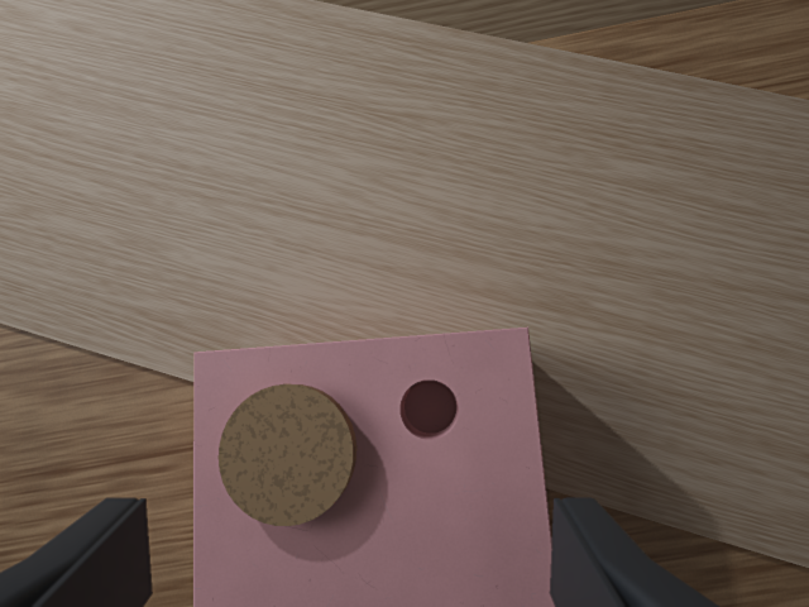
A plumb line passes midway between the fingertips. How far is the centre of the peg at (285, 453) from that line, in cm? roughly 3.8cm
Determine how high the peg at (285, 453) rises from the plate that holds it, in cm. roughly 0.8cm
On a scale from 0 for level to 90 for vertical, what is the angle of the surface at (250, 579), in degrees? roughly 0°
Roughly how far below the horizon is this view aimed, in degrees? roughly 80°
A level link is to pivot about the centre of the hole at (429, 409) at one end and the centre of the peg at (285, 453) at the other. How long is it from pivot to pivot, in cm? roughly 5.3cm
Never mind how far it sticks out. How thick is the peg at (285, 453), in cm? roughly 4.9cm
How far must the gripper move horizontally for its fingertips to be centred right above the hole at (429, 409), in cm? roughly 2.7cm
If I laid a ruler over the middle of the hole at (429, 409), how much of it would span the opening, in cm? roughly 2.2cm
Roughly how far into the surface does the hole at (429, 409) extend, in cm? roughly 2.4cm
